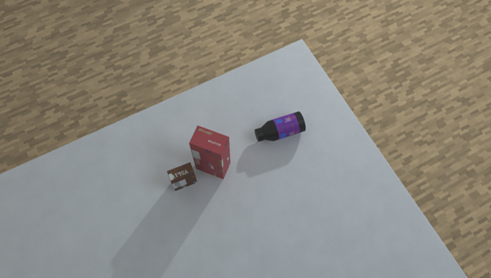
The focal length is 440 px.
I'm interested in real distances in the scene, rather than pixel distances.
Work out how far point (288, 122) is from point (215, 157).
Around 20.8 cm
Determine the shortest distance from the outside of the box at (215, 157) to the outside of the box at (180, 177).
Around 1.1 cm
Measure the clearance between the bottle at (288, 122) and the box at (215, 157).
Around 7.7 cm
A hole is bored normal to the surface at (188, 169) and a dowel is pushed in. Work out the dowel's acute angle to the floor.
Around 89 degrees
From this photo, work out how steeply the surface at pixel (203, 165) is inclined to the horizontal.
Around 90 degrees
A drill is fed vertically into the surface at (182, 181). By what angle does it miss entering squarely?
Around 90 degrees
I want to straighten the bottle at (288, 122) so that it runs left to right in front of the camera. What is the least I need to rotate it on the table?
Around 19 degrees
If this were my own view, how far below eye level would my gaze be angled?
Around 67 degrees
